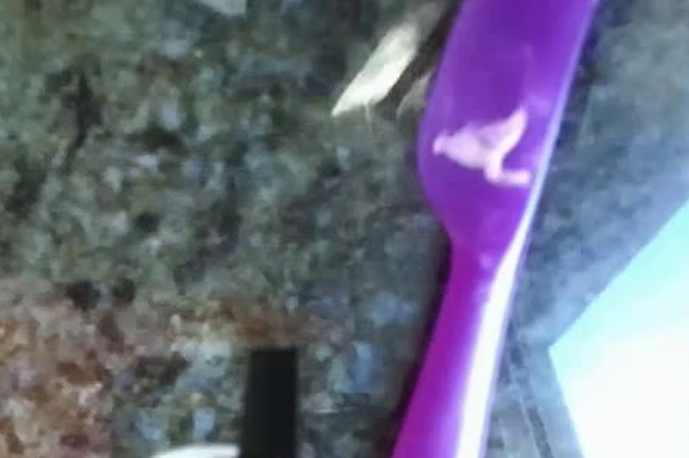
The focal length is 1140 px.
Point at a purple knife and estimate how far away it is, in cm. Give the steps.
Pixel: (493, 191)
Edges: (416, 144), (545, 179)
Apparent span = √((545 − 416)² + (179 − 144)²) = 134 px
True span ≈ 2.2 cm
Distance from the camera = focal length × true span ÷ apparent span = 1140 × 2.2 ÷ 134 = 18.7 cm
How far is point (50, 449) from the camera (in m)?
0.234
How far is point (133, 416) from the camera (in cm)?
22.9
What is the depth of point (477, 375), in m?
0.223
